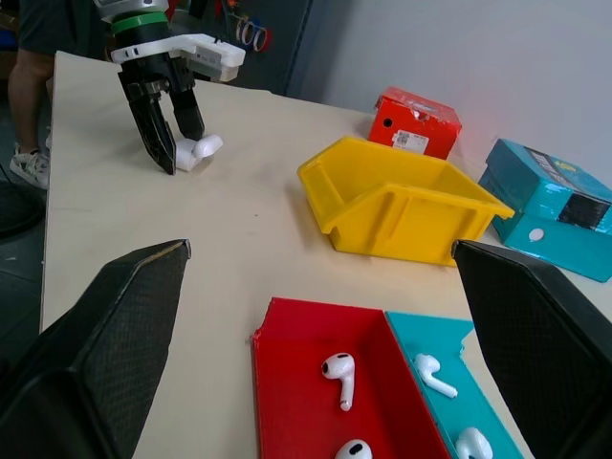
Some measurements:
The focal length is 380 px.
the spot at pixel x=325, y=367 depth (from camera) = 23 cm.
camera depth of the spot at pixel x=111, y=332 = 6 cm.
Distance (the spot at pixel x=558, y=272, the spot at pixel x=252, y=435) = 16 cm.
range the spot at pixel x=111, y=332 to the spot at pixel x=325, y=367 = 19 cm.
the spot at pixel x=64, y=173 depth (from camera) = 33 cm.
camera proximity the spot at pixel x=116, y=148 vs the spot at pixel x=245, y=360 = The spot at pixel x=245, y=360.
